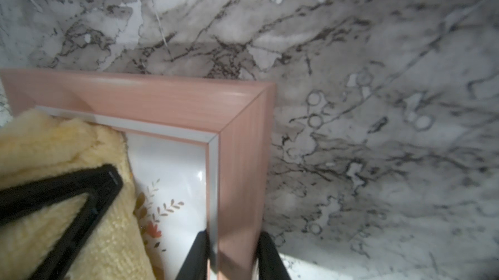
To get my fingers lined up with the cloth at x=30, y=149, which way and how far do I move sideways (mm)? Left 78mm.
